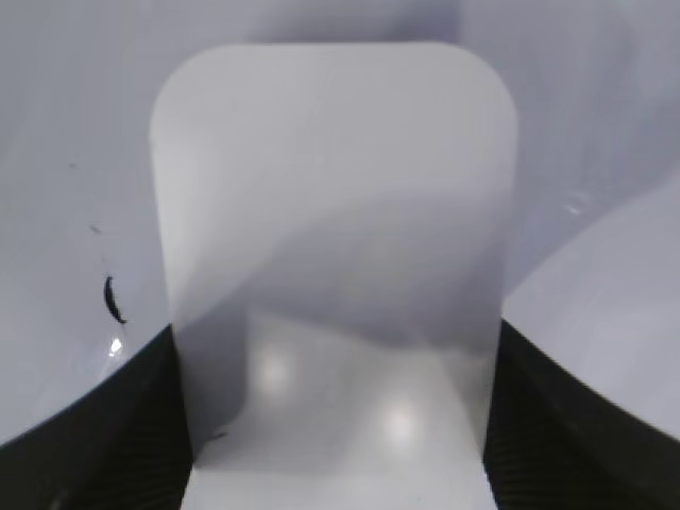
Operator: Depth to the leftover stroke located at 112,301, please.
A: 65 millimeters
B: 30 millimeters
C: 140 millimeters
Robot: C
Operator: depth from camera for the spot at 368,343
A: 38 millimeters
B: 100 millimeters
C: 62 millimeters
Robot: B
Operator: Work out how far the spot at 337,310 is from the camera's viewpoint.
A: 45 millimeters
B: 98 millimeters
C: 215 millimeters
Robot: B
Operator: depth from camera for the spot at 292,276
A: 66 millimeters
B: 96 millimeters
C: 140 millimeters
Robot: B
